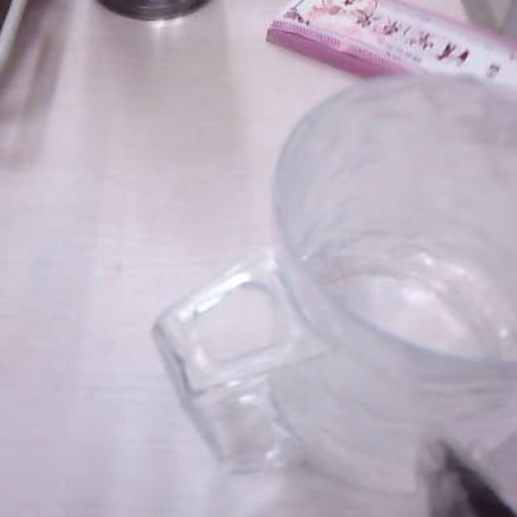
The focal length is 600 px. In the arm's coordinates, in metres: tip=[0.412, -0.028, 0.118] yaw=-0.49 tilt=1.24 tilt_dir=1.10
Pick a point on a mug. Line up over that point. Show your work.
Mug: at (442, 283)
Where the gripper would land: below the picture
Error right in the picture: about 0.068 m
Error up in the picture: about 0.085 m
Picture right, in the arm's axes = (cos(yaw), sin(yaw)) = (cos(-0.49), sin(-0.49)) = (0.882, -0.471)
Picture up, in the arm's axes = (-sin(yaw), cos(yaw)) = (0.471, 0.882)
Move = error right * picture right + error up * picture up = 0.068 * (0.882, -0.471) + 0.085 * (0.471, 0.882) = (0.100, 0.043) m
Target = tip + move = (0.412, -0.028) + (0.100, 0.043) = (0.512, 0.015) m
Length of the move = sqrt(0.100^2 + 0.043^2) = 0.109 m
Lined up to begin with (within 0.02 m)? 0.109 >= 0.02, so no
